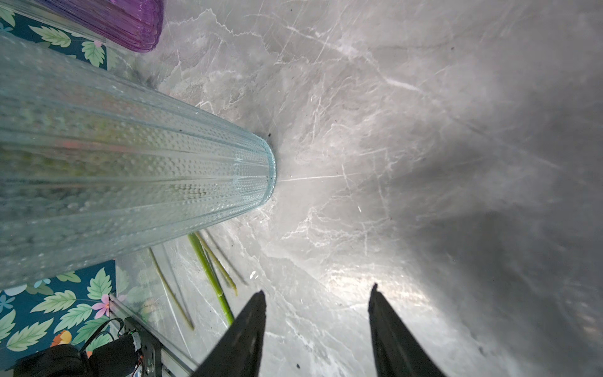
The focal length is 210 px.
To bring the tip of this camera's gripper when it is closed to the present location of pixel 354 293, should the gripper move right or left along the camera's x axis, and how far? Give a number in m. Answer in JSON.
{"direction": "right", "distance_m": 0.029}

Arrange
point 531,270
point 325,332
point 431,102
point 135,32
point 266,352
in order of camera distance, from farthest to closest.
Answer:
point 135,32, point 266,352, point 325,332, point 431,102, point 531,270

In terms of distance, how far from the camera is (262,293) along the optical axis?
0.093m

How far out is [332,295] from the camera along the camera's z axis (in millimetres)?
155

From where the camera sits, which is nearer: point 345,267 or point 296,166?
point 345,267

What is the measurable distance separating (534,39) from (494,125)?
36 mm

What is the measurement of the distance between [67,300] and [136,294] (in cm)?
28.5

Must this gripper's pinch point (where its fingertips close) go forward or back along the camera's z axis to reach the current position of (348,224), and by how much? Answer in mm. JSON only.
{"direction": "forward", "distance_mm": 52}

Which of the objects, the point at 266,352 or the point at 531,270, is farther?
the point at 266,352

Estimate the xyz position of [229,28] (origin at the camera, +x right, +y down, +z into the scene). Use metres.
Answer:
(-0.095, -0.159, 0.233)

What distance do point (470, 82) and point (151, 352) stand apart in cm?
54.7

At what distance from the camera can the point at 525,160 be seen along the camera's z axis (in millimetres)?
94

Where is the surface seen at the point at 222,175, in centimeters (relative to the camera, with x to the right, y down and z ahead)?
(-6.0, -0.4, 13.7)

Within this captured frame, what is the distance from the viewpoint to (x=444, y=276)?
0.369ft

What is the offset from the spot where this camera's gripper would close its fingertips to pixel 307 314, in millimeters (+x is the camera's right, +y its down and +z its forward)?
(-4, 49, 75)

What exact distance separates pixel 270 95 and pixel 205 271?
0.675ft

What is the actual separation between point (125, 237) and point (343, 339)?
0.145 m

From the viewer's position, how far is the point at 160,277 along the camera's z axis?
365mm

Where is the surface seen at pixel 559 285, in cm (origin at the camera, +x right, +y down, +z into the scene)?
(10.2, 4.0, 8.8)

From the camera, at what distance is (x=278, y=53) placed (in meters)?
0.186

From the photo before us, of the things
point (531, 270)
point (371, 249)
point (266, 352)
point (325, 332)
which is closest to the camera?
point (531, 270)

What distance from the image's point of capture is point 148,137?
0.101m

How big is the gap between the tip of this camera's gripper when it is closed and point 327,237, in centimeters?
6.5

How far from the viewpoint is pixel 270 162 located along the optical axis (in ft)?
0.613

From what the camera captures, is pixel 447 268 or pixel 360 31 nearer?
pixel 447 268

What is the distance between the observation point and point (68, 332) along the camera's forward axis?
54.5 centimetres

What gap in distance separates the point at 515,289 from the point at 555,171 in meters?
0.052
